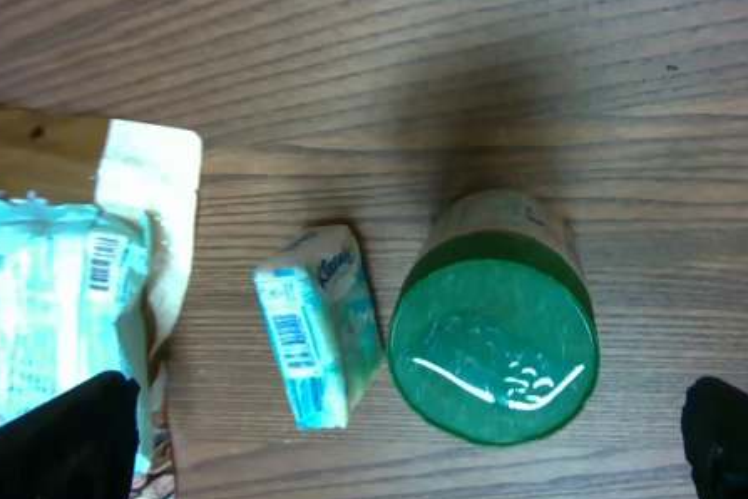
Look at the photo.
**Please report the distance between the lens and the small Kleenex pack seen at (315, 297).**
Approximately 208 mm.

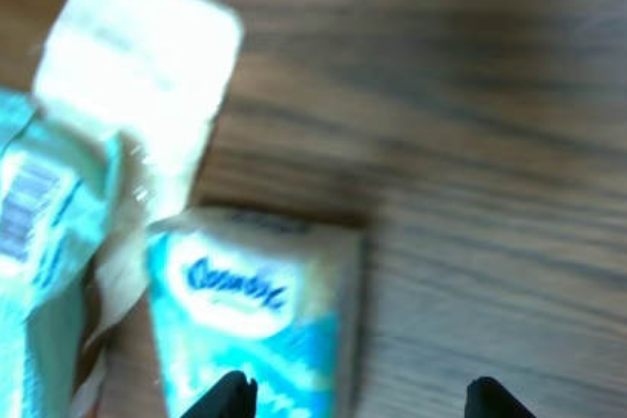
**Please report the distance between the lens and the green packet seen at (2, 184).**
Approximately 119 mm.

